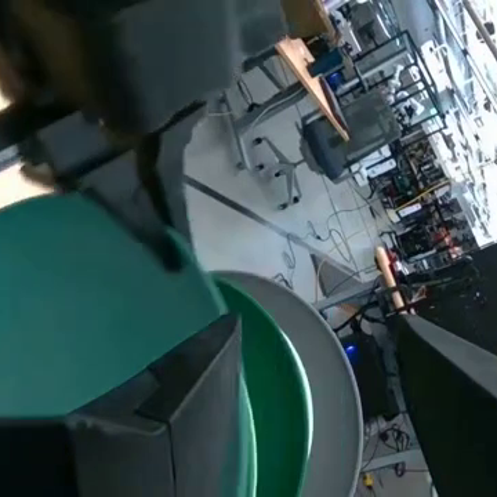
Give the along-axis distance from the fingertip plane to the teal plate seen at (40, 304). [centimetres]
approx. 11.1cm
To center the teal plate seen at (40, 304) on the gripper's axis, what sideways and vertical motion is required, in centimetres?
left by 13.4cm and down by 5.2cm
